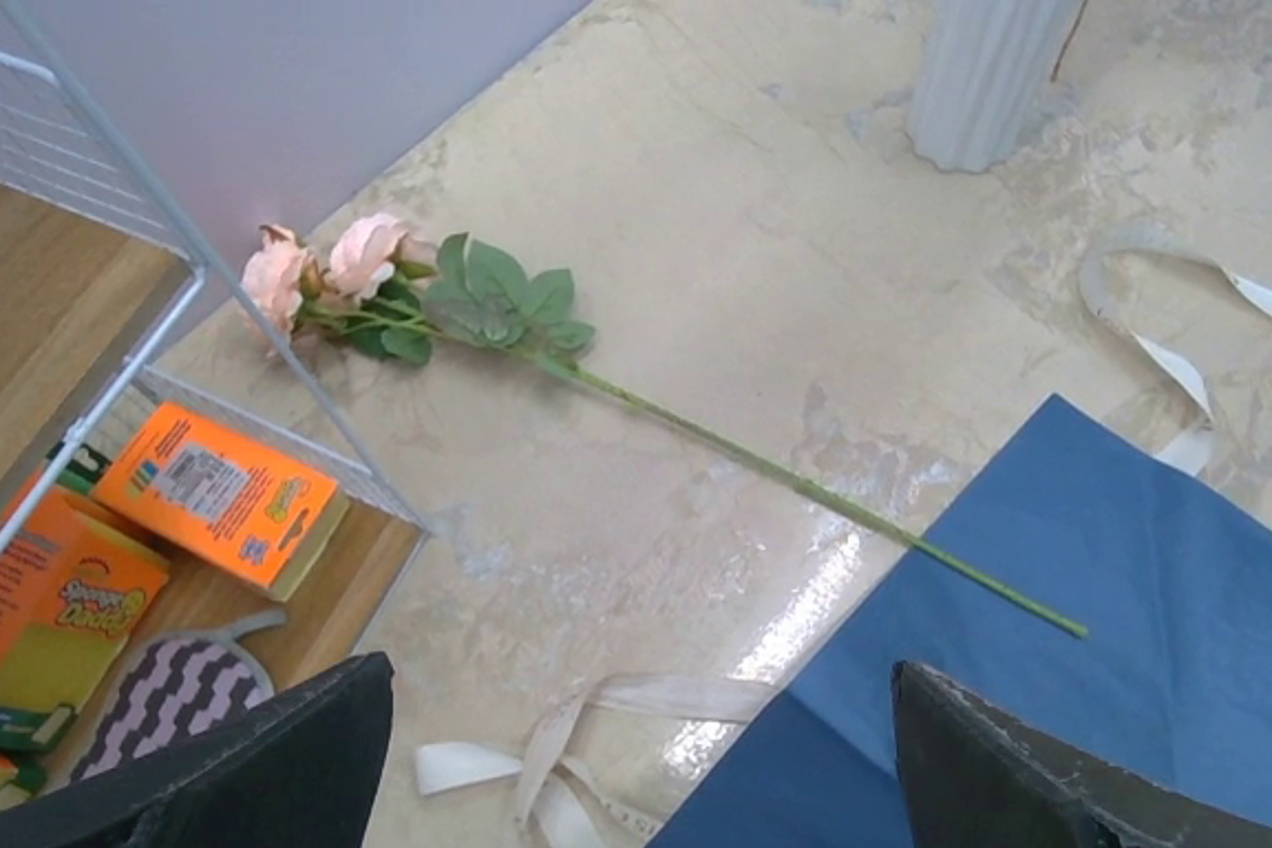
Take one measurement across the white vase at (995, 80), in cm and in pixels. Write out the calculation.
True size ≈ 7.8 cm
Edge pixels: (926, 61), (1039, 92)
Apparent size = √((1039 - 926)² + (92 - 61)²) = 117 px
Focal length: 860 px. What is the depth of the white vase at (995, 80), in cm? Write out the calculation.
Distance from the camera = focal length · true size / apparent size = 860 · 7.8 / 117 = 57.3 cm
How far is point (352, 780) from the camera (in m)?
0.130
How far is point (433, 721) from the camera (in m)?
0.492
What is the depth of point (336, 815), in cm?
12.4
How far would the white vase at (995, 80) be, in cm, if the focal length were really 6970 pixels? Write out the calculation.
Distance from the camera = focal length · true size / apparent size = 6970 · 7.8 / 117 = 464.7 cm
